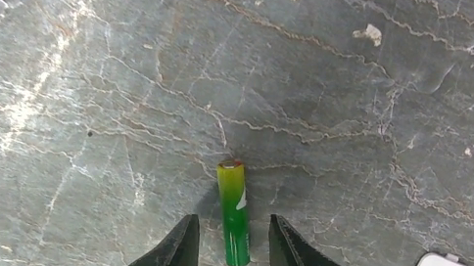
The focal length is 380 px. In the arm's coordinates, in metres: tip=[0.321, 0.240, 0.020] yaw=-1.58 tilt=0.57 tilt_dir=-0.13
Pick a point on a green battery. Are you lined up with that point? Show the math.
Green battery: at (232, 187)
Where the gripper would land: (232, 220)
Gap right in the picture ≈ 0.000 m
Gap up in the picture ≈ 0.015 m
Picture right, in the arm's axes = (cos(yaw), sin(yaw)) = (cos(-1.58), sin(-1.58)) = (-0.009, -1.000)
Picture up, in the arm's axes = (-sin(yaw), cos(yaw)) = (1.000, -0.009)
Move = gap right × picture right + gap up × picture up = 0.000 × (-0.009, -1.000) + 0.015 × (1.000, -0.009) = (0.015, 0.000) m
New position = tip + move = (0.321, 0.240) + (0.015, 0.000) = (0.336, 0.240) m
Distance to move = √(0.015² + 0.000²) = 0.015 m
Lined up (within 0.02 m)? 0.015 < 0.02, so yes
